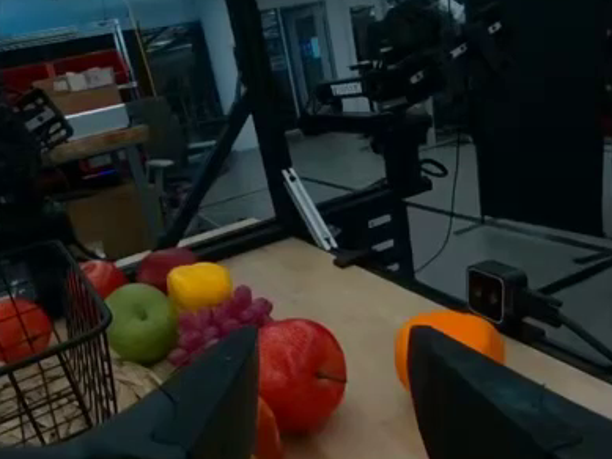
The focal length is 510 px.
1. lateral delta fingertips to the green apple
left: 16.2 cm
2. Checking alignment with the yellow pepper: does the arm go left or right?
left
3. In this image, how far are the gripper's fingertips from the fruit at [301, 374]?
about 25.3 cm
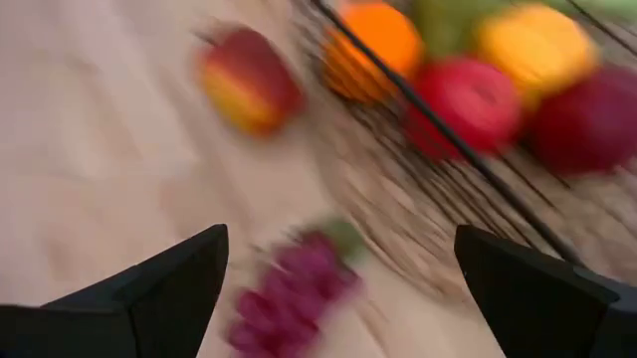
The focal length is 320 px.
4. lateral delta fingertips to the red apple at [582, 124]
right: 17.8 cm
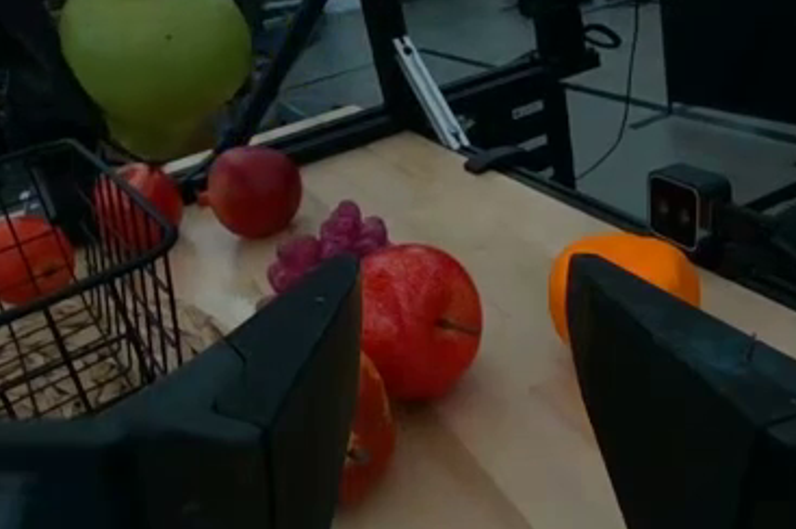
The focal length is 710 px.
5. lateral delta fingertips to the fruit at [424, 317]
left: 0.5 cm
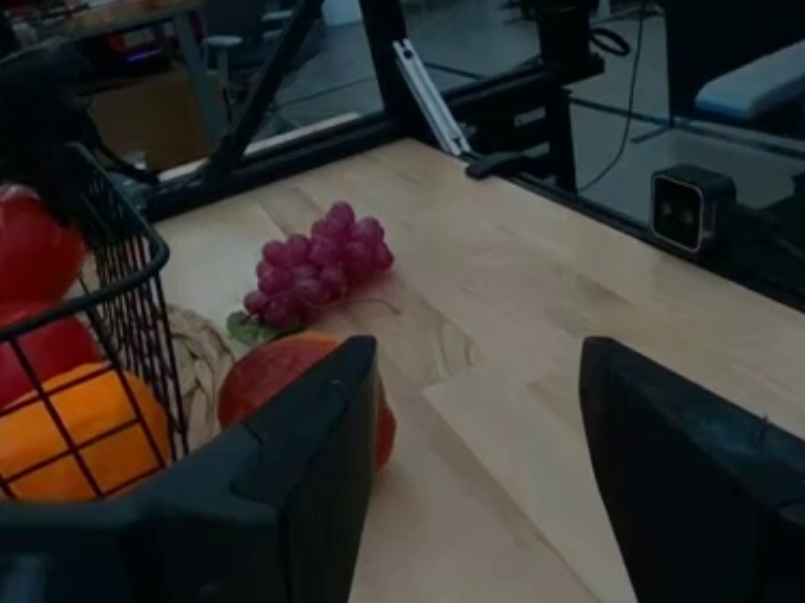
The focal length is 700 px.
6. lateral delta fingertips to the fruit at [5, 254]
left: 24.7 cm
